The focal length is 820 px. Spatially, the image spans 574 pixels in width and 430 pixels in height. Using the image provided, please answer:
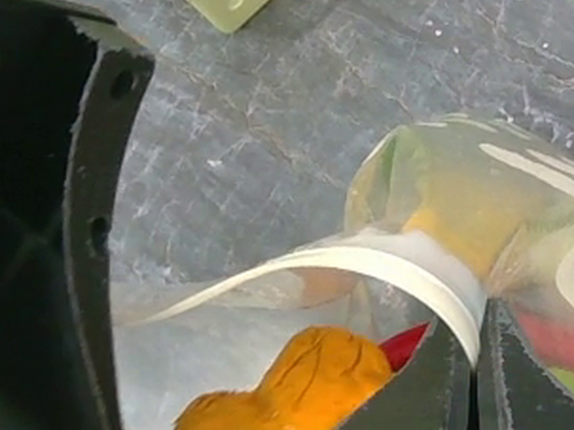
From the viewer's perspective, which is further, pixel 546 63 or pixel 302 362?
pixel 546 63

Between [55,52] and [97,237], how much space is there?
0.038 m

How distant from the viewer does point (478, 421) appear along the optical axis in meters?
0.091

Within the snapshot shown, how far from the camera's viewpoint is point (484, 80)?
0.399 meters

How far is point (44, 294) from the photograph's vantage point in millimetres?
176

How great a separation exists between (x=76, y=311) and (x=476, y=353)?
9.0 centimetres

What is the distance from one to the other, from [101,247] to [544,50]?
27.8 cm

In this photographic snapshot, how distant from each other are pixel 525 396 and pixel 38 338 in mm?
112

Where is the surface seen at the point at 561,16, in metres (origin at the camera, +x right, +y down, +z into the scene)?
(0.137, -0.101, 0.393)

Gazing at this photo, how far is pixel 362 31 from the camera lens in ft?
1.402

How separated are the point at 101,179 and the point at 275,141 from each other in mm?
249

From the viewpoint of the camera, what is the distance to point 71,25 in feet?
0.563

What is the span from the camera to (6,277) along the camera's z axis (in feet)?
0.584

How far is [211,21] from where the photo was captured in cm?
43.6

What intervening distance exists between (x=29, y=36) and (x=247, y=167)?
0.263m

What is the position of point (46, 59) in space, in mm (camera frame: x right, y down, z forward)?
(-45, -30, 174)

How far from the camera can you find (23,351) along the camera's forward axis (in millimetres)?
178

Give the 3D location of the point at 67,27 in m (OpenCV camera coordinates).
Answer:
(-0.041, -0.036, 0.172)

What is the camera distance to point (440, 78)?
40.6cm
